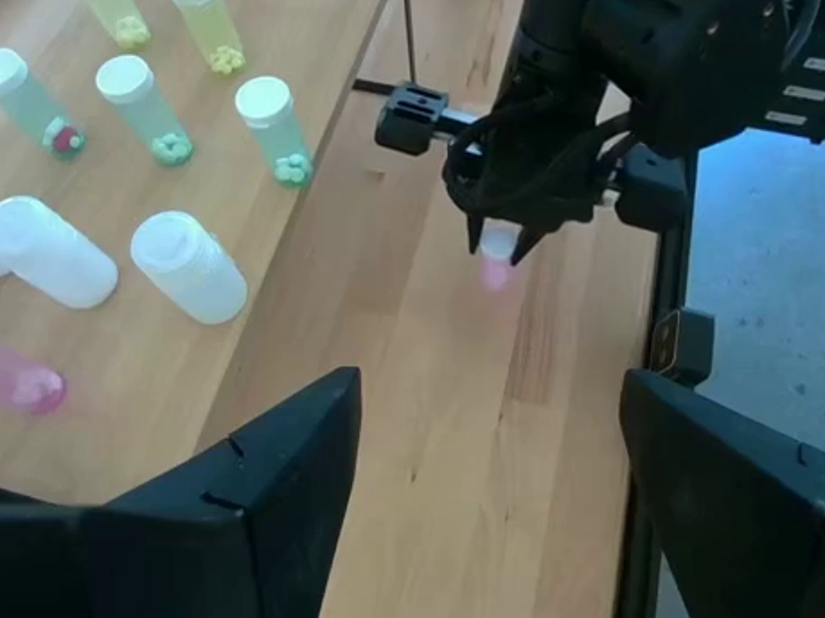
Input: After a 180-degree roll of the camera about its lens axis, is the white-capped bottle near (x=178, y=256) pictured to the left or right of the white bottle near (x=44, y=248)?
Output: left
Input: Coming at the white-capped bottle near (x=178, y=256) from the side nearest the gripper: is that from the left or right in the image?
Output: right
